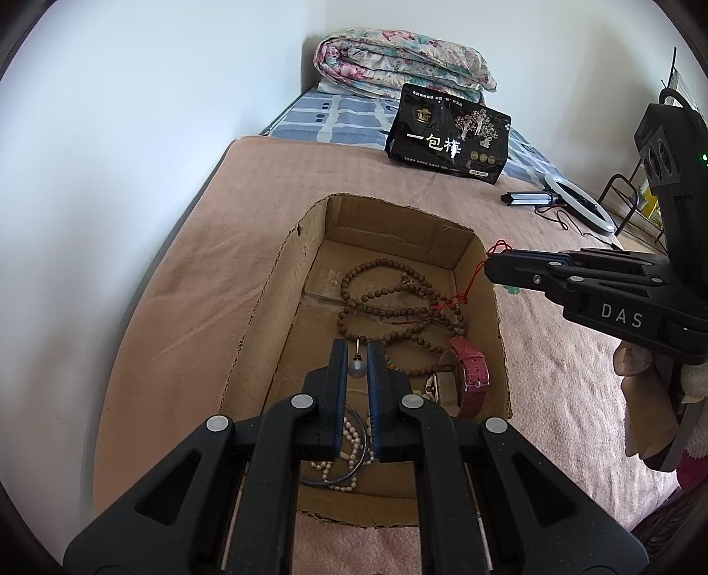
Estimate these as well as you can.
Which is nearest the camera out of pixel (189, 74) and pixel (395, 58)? pixel (189, 74)
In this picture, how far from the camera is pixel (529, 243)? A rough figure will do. roughly 38 cm
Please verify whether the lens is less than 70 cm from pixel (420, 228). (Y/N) Y
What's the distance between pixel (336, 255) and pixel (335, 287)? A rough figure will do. roughly 4 cm
